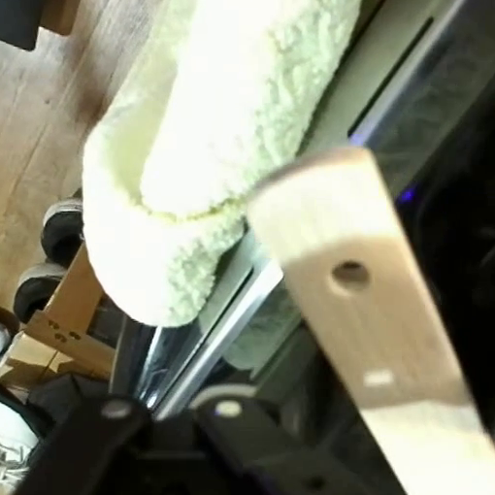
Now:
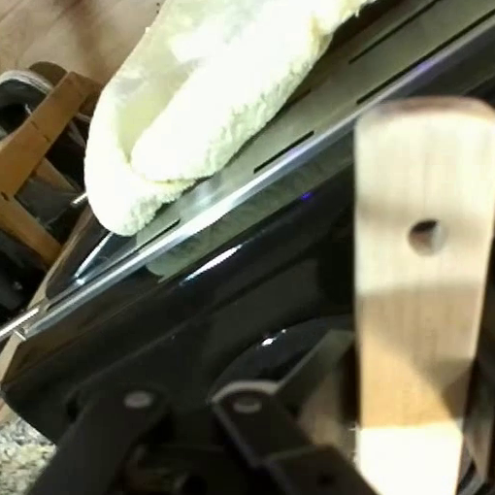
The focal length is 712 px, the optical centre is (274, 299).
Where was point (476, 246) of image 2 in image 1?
moved
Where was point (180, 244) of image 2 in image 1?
[261, 309]
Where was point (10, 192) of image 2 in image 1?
[80, 329]
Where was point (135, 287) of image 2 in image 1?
hidden
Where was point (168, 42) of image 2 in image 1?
[170, 52]
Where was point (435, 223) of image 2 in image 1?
moved
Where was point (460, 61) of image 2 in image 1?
out of view
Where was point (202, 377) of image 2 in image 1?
out of view
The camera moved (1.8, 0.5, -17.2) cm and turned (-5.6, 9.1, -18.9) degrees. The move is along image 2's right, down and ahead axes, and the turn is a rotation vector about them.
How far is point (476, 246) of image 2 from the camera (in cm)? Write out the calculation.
Same point in image 1: it moved, so can't triangulate
Depth by eye: about 13.8 cm
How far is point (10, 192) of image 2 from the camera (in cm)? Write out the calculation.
Same point in image 1: (80, 329)
Lens distortion: small
Without the rotation = (80, 329) rotated by (5.6, -9.1, 18.9) degrees = (-35, 172)
Parallax in x = -35 - 10 = -45 px
Pixels from centre = -35 - 274 = -309 px
Depth = (focal length * move right - pixels from centre * move ahead) / parallax = (712 * 1.8 - (-309) * (-17.2)) / (-45) = (1281.6 - 5314.8) / (-45) = -4033.2 / (-45) = 89.6 cm
